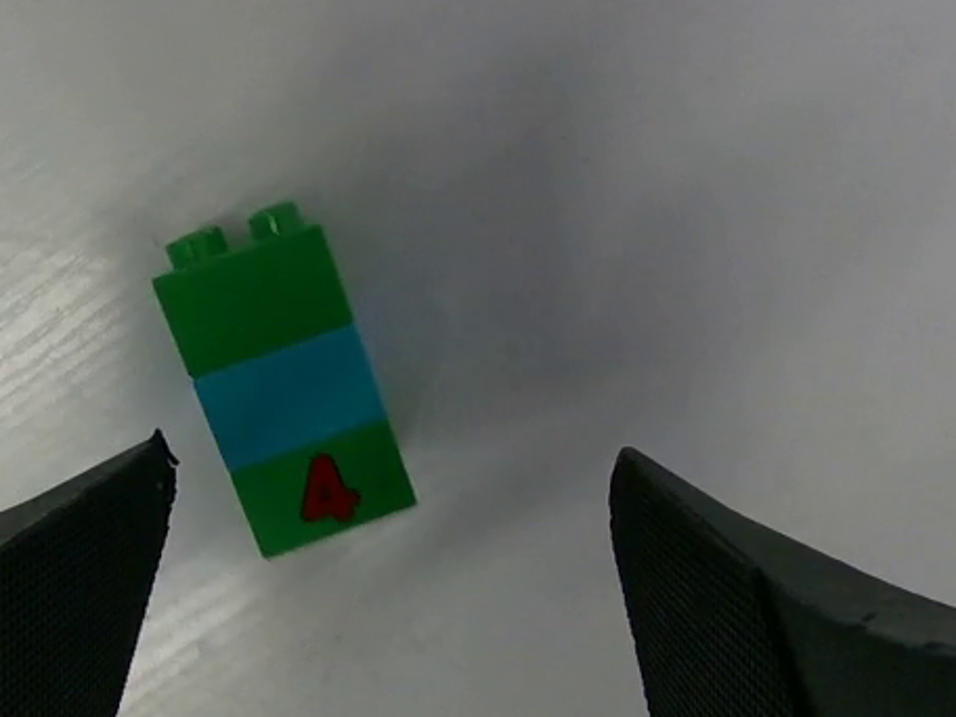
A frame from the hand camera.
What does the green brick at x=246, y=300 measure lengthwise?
3.0cm.
